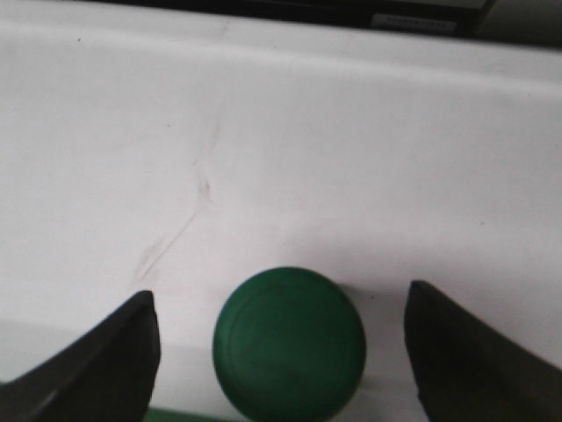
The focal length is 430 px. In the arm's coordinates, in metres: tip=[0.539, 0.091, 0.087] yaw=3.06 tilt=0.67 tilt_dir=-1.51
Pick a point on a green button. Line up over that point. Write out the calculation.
Green button: at (290, 338)
Where the gripper would land: (286, 318)
Offset right in the image ≈ 0.002 m
Offset up in the image ≈ -0.005 m
Image right, in the arm's axes = (cos(yaw), sin(yaw)) = (cos(3.06), sin(3.06)) = (-0.997, 0.082)
Image up, in the arm's axes = (-sin(yaw), cos(yaw)) = (-0.082, -0.997)
Move = offset right × image right + offset up × image up = 0.002 × (-0.997, 0.082) + (-0.005) × (-0.082, -0.997) = (-0.002, 0.005) m
Target = tip + move = (0.539, 0.091) + (-0.002, 0.005) = (0.537, 0.096) m
Length of the move = √((-0.002)² + 0.005²) = 0.005 m
Lined up to begin with (within 0.02 m)? 0.005 < 0.02, so yes
